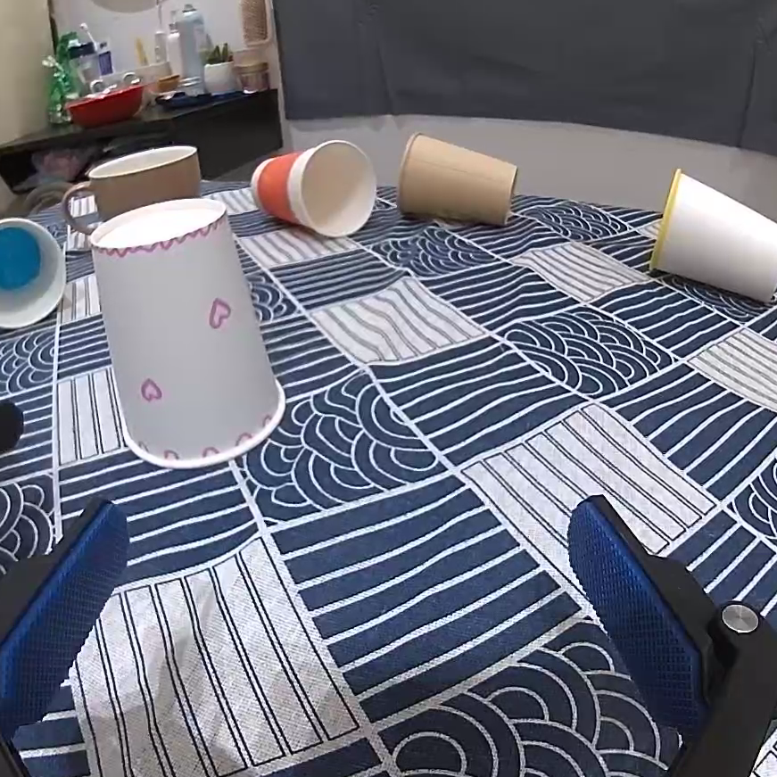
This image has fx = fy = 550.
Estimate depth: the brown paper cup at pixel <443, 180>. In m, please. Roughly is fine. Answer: 0.41
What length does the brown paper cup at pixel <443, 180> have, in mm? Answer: 89
